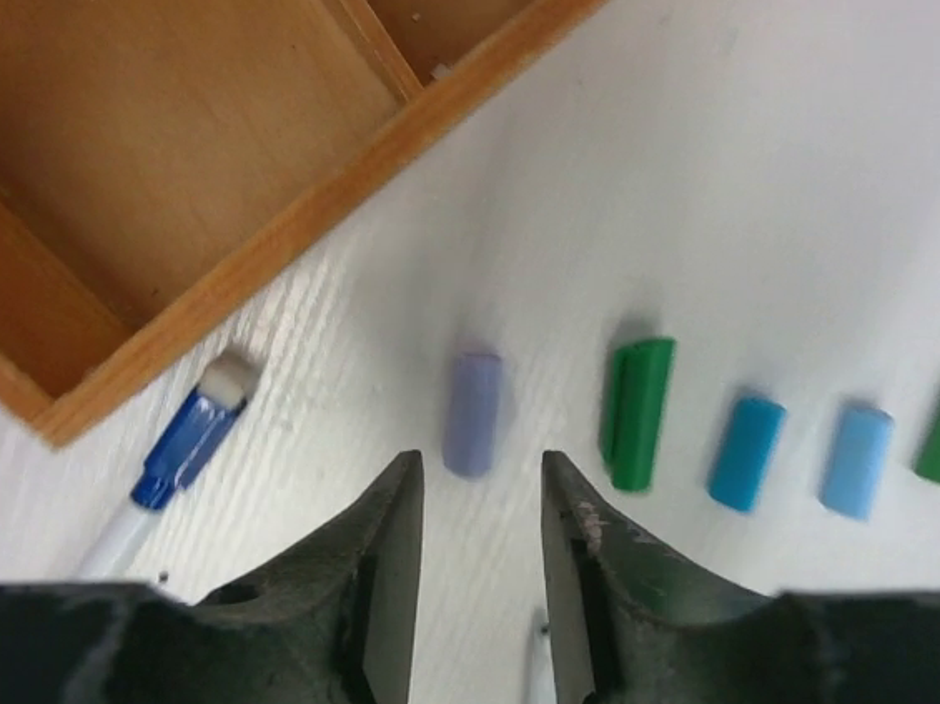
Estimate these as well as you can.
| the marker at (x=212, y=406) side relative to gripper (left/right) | left |
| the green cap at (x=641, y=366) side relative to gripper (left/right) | right |
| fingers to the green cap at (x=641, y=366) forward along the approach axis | 2.6 centimetres |
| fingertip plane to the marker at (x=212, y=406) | 1.0 centimetres |
